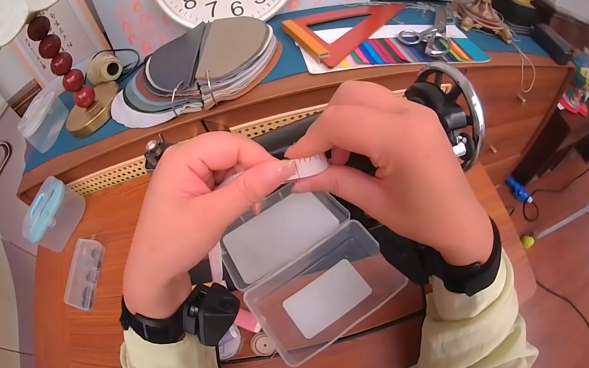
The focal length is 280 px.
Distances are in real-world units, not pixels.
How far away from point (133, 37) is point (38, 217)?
45.9cm

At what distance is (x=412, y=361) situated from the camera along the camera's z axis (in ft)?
0.901

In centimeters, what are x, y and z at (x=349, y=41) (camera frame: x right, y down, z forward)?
(10.2, -25.8, 44.4)

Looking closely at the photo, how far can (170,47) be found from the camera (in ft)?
1.484

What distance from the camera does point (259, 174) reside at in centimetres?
16.4

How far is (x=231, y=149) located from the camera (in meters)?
0.163

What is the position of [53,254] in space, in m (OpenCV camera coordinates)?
(-0.520, 0.151, 0.408)

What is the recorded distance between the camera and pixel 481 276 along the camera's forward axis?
153 millimetres

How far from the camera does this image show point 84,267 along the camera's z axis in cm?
36.8

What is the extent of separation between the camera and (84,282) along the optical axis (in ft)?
1.163

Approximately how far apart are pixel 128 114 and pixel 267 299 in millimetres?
398

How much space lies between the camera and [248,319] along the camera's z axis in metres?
0.331

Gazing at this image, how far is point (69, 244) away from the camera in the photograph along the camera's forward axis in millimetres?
416

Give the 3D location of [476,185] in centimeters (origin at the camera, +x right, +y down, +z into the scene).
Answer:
(30.5, 0.2, 38.8)
